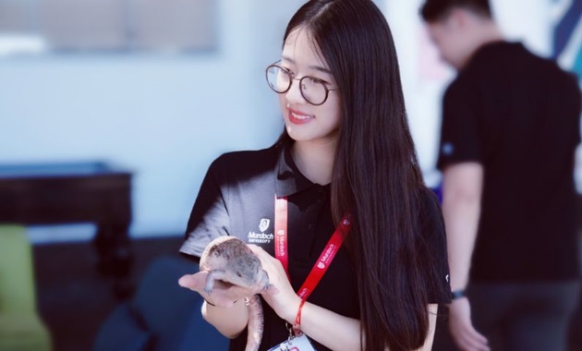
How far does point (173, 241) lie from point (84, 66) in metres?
1.66

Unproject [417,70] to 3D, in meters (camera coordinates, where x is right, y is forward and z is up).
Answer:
(0.82, 4.96, 0.68)

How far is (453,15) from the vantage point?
7.72 ft

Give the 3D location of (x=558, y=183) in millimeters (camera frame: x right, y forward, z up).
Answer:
(812, 2314, -24)

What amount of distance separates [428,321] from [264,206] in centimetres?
34

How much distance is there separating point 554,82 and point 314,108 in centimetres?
135

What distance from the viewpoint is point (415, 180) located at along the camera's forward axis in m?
1.33

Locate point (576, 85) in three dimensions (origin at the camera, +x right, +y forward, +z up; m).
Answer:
(0.89, 2.37, 0.28)

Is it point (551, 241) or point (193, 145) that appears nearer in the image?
point (551, 241)

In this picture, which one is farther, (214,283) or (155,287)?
(155,287)

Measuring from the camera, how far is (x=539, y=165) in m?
2.28

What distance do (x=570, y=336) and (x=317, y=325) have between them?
10.4 feet

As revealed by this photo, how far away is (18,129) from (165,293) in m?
4.52

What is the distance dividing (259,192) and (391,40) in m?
0.34

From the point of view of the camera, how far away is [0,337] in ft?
8.74

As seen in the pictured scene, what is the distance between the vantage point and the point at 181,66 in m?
6.60

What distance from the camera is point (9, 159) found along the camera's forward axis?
6.12 metres

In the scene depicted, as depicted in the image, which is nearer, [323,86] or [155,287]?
[323,86]

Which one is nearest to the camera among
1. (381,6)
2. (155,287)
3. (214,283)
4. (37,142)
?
(214,283)

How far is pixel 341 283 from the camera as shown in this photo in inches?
50.2

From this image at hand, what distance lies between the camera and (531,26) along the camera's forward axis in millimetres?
4699

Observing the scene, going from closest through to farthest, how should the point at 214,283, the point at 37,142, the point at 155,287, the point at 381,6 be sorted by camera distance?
the point at 214,283
the point at 155,287
the point at 381,6
the point at 37,142

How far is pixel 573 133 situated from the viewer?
2.32 m
